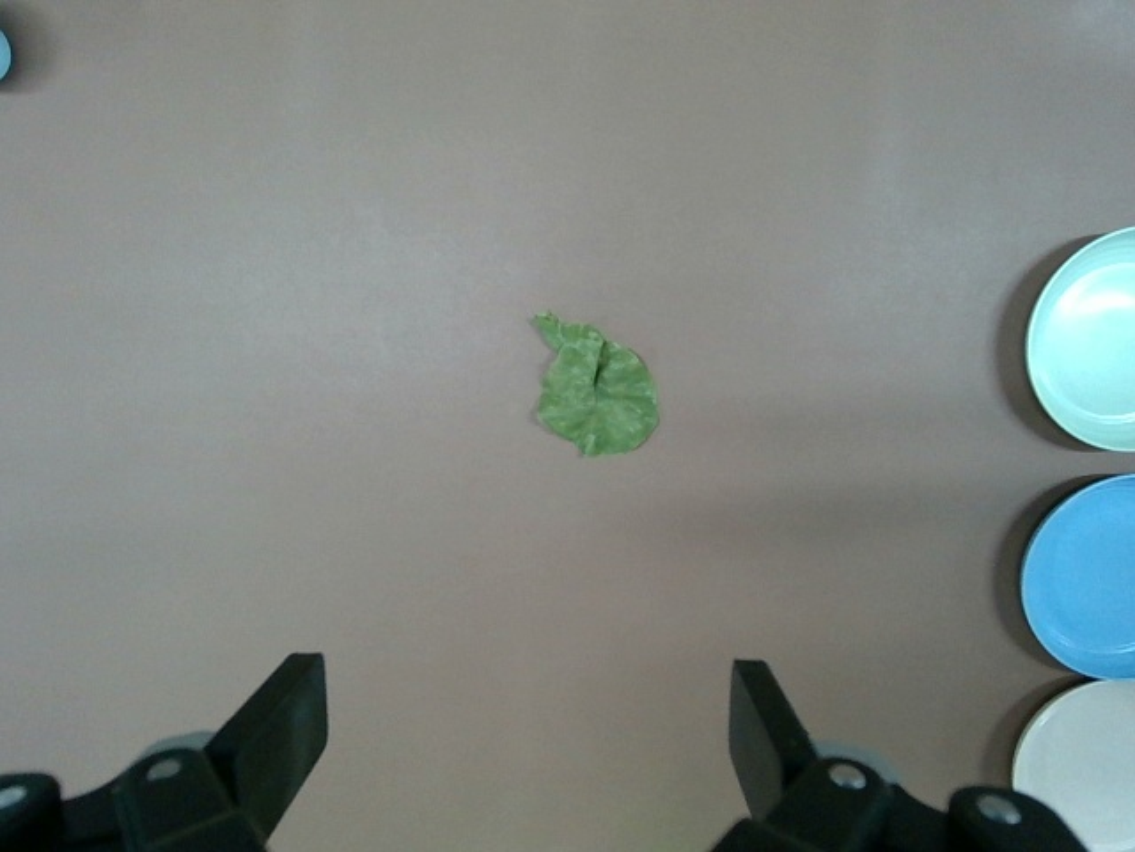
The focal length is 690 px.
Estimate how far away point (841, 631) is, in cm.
66.1
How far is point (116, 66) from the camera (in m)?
0.60
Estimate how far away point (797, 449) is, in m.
0.64
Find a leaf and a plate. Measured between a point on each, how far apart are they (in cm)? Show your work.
Leaf: pixel (600, 394), depth ≈ 62.9 cm
Plate: pixel (1082, 327), depth ≈ 61.6 cm
Offset in the image plane ≈ 44.1 cm
Depth offset = 62.9 - 61.6 = 1.3 cm
Distance = √(offset in the image plane² + depth offset²) = √(44.1² + 1.3²) = 44.1 cm
